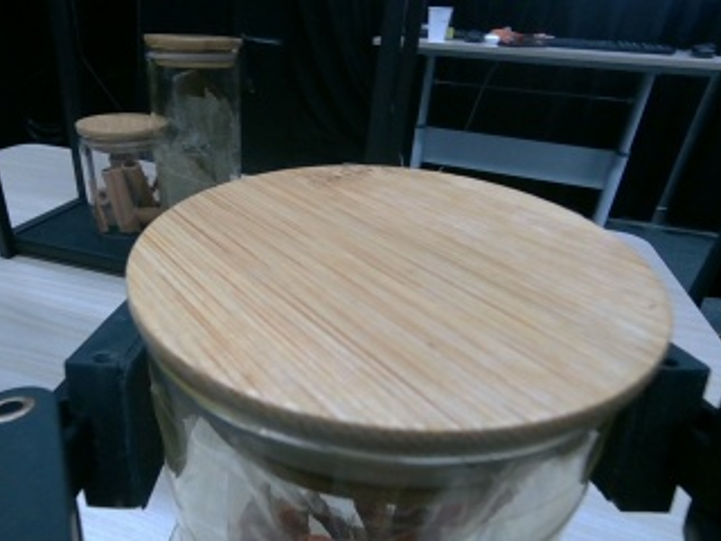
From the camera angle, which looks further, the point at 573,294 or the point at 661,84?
the point at 661,84

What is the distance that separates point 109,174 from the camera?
36.1cm

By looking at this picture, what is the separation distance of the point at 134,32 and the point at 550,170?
165.2cm

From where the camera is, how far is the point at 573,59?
152.6 cm

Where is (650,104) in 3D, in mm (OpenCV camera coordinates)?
(1104, -636, 1978)

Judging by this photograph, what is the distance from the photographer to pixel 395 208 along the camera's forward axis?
0.297ft

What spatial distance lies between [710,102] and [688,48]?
222mm

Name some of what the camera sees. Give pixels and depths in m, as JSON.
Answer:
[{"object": "jar", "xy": [395, 339], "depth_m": 0.059}]

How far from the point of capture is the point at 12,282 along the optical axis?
34.4cm

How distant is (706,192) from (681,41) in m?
0.61

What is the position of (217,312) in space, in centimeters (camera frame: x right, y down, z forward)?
(-1.8, 0.5, 6.1)

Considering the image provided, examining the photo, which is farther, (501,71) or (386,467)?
(501,71)

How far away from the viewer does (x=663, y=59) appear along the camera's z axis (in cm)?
149.8

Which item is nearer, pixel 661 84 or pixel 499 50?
pixel 499 50

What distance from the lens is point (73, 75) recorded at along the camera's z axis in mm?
398

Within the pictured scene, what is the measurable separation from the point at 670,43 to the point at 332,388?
91.38 inches

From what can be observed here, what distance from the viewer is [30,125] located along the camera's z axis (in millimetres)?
1507

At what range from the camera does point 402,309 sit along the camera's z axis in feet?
0.21
